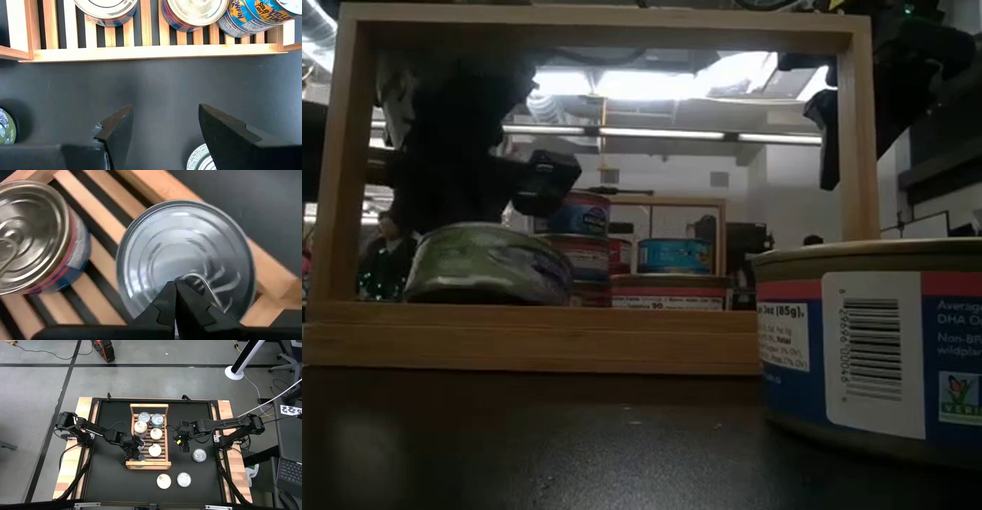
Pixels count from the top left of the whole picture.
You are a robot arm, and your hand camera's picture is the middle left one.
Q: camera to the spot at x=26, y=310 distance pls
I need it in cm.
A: 15.6
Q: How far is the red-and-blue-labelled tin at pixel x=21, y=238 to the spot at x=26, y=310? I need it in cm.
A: 6.4
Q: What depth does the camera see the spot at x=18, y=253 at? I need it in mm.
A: 130
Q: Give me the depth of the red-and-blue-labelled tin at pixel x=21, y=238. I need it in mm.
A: 133
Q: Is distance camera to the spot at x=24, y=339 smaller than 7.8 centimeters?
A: No
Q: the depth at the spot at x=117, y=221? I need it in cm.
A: 16.9
